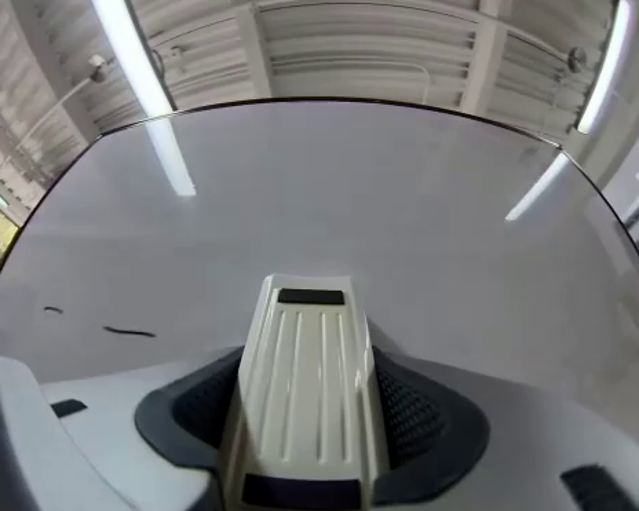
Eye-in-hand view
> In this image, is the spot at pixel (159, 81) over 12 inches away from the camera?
Yes
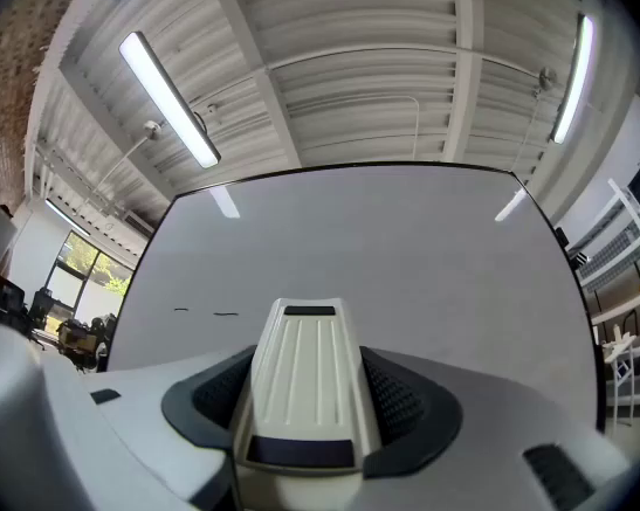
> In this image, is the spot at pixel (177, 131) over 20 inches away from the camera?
Yes
